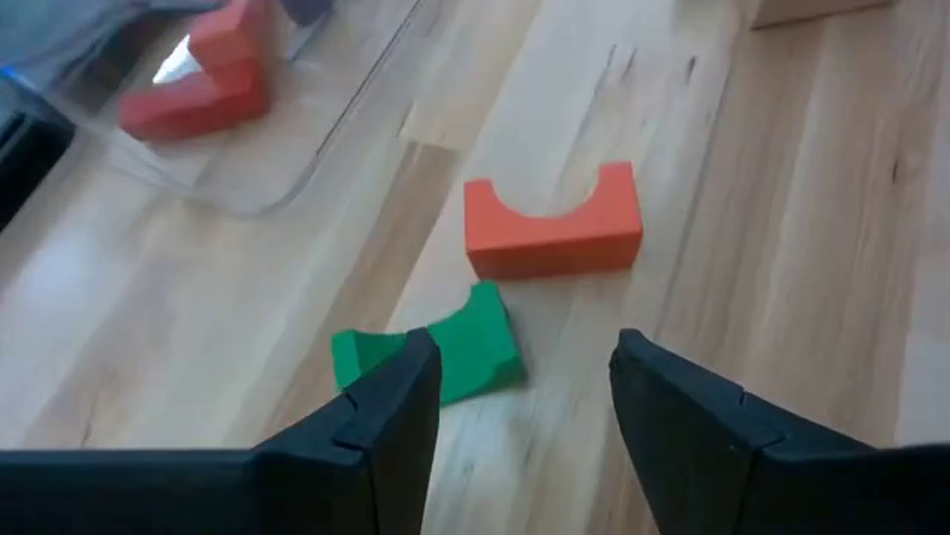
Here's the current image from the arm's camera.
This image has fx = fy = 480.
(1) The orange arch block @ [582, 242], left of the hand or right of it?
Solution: right
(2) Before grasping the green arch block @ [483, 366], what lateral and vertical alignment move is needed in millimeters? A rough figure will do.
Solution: 9 mm to the left, then 32 mm down
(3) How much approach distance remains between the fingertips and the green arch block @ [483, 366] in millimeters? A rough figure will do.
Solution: 49 mm
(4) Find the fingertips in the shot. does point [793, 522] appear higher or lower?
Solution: lower
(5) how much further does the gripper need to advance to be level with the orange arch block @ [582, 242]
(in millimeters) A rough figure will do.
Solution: 62 mm
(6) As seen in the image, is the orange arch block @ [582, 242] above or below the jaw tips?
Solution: above
